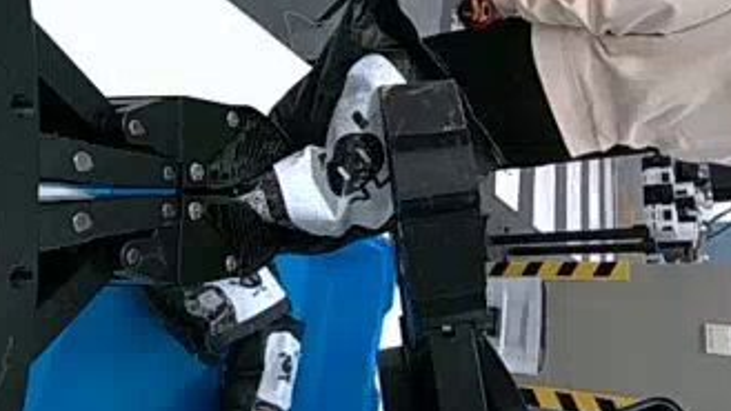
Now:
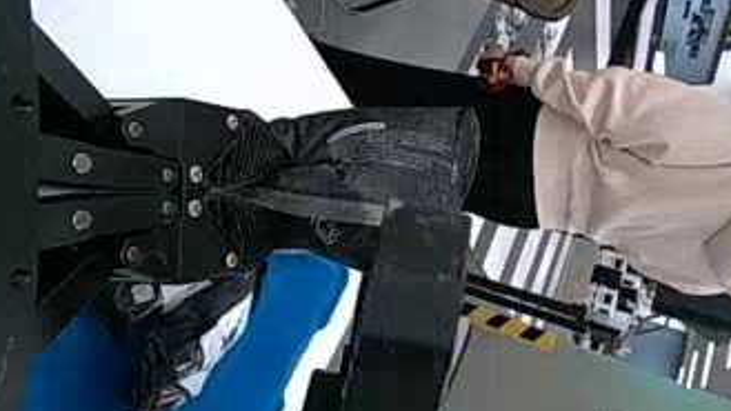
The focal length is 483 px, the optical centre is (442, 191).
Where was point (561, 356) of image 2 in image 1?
[639, 278]
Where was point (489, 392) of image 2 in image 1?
[584, 337]
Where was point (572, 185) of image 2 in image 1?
[587, 96]
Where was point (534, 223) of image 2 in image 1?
[565, 154]
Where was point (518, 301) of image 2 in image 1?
[580, 243]
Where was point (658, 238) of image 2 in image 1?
[695, 114]
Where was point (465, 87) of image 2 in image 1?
[447, 43]
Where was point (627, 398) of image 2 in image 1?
[722, 295]
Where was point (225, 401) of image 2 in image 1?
[320, 407]
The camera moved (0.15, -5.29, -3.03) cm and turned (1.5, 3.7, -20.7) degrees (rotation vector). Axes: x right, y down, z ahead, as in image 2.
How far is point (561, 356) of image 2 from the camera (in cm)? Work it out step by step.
In image 1: (639, 278)
Lens distortion: small
Corrected for the turn = (639, 278) rotated by (-1.5, -3.7, 20.7) degrees = (561, 347)
Shift in y = 347 − 356 = -9 px, too small to triangulate
Depth by eye ≈ 231.3 cm
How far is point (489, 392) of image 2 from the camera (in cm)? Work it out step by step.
In image 1: (584, 337)
Lens distortion: small
Corrected for the turn = (584, 337) rotated by (-1.5, -3.7, 20.7) degrees = (490, 384)
Shift in y = 384 − 392 = -8 px, too small to triangulate
Depth by eye ≈ 232.0 cm
